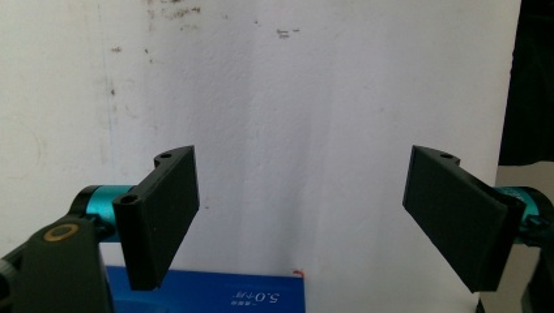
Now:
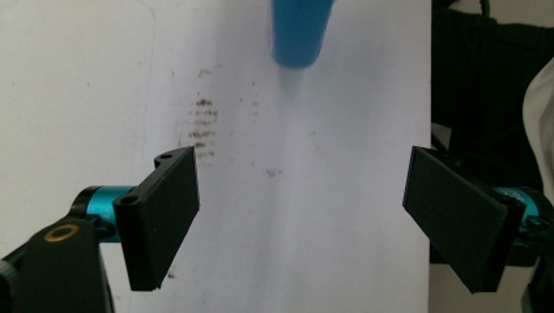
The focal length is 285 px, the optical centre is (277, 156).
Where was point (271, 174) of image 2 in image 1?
[281, 28]
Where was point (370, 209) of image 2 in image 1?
[425, 67]
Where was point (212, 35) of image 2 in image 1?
out of view
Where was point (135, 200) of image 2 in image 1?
on the gripper
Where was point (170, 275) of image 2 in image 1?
hidden
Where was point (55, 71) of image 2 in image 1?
out of view
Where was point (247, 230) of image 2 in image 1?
[256, 111]
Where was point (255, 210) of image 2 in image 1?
[264, 83]
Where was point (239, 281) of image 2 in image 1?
[253, 176]
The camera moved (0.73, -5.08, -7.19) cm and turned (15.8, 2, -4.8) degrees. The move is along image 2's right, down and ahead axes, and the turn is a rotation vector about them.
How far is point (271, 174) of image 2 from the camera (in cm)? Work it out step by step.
Same point in image 1: (281, 28)
Lens distortion: small
With the camera's turn undone = (281, 28) rotated by (-15.8, -2, 4.8) degrees = (278, 114)
Disparity in y = 114 - 174 = -60 px
Pixels from centre = 114 - 156 = -42 px
Depth = (focal length * move down - pixels from centre * move ahead) / disparity = (285 * (-5.08) - (-42) * (-7.19)) / (-60) = (-1447.8 - 301.98) / (-60) = -1749.78 / (-60) = 29.2 cm
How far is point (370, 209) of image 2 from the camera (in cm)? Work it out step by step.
Same point in image 1: (425, 67)
Lens distortion: small
With the camera's turn undone = (425, 67) rotated by (-15.8, -2, 4.8) degrees = (410, 160)
Disparity in y = 160 - 209 = -49 px
Pixels from centre = 160 - 156 = 4 px
Depth = (focal length * move down - pixels from centre * move ahead) / disparity = (285 * (-5.08) - 4 * (-7.19)) / (-49) = (-1447.8 - (-28.76)) / (-49) = -1419.04 / (-49) = 29.0 cm
